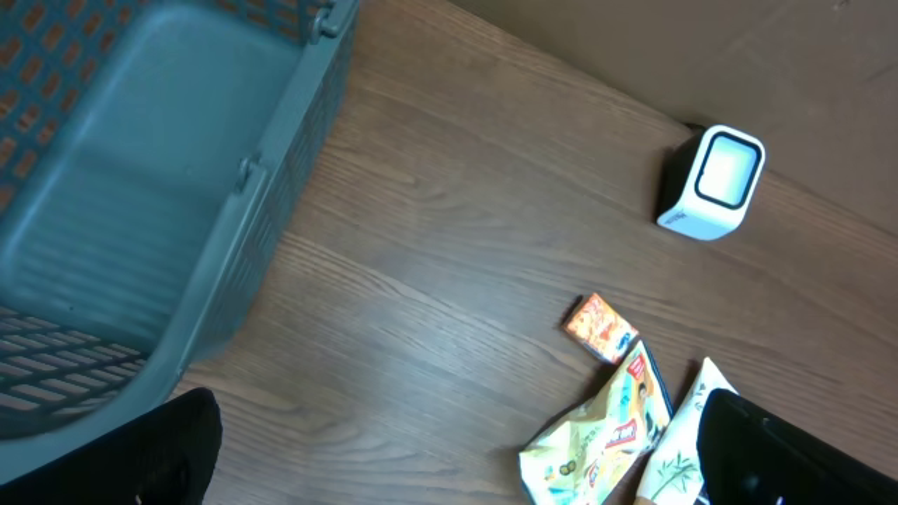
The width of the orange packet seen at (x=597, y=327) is 5.2 centimeters.
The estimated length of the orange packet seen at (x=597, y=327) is 7.7 centimeters.
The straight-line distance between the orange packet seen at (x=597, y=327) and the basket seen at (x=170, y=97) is 53.4 centimeters.
